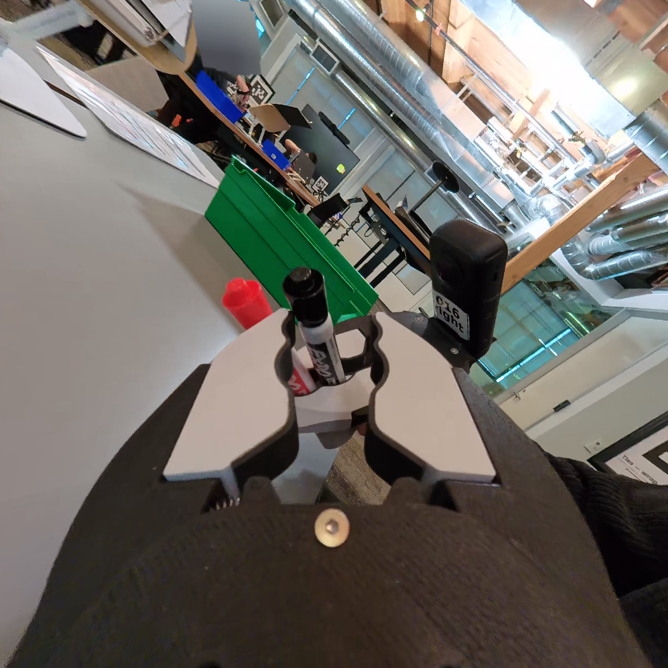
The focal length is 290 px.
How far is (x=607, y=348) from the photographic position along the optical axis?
9.914 feet

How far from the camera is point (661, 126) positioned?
187.3 cm

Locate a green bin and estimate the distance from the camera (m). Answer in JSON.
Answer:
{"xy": [276, 246], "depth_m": 0.423}

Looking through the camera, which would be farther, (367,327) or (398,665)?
(367,327)

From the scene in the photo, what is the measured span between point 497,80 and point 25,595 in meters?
5.42

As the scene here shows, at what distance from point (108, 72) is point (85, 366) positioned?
2882mm

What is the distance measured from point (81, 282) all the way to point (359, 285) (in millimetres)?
456

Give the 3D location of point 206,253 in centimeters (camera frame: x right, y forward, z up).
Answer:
(-16.7, 37.8, 10.5)

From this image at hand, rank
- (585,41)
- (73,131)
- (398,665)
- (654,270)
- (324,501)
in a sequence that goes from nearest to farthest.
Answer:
(398,665) < (324,501) < (73,131) < (585,41) < (654,270)

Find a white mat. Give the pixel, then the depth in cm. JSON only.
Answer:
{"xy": [29, 95], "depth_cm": 31.6}

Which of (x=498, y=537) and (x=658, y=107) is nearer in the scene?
(x=498, y=537)

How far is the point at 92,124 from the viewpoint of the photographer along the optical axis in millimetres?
394

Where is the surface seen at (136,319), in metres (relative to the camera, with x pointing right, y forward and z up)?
(-0.147, 0.215, 0.011)

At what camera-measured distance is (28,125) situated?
28.3 centimetres

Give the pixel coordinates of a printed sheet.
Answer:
(143, 135)

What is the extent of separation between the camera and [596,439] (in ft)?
7.83

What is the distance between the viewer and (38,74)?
37.7 centimetres

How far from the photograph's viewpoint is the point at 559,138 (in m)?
3.30

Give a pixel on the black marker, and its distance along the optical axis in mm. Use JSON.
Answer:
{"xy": [317, 335], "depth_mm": 140}

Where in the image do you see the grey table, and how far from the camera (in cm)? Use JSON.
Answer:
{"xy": [88, 287], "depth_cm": 20.3}

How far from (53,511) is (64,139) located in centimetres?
39.1

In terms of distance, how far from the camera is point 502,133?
3.80m
